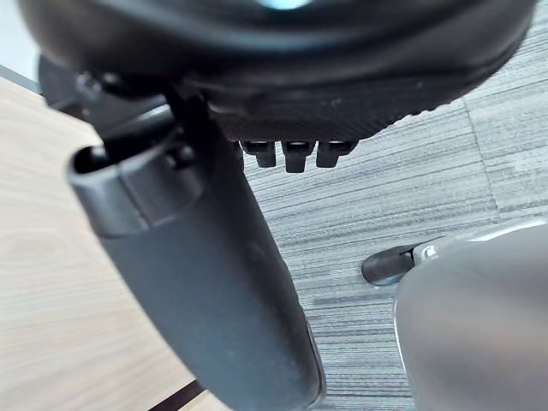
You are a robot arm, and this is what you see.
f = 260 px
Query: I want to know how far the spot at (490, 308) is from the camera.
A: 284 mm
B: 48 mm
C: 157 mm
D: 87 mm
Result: C
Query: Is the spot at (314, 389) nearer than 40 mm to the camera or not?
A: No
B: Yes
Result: A
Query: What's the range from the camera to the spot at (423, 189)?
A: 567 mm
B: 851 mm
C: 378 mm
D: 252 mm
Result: A
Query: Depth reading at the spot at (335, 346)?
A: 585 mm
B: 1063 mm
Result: A
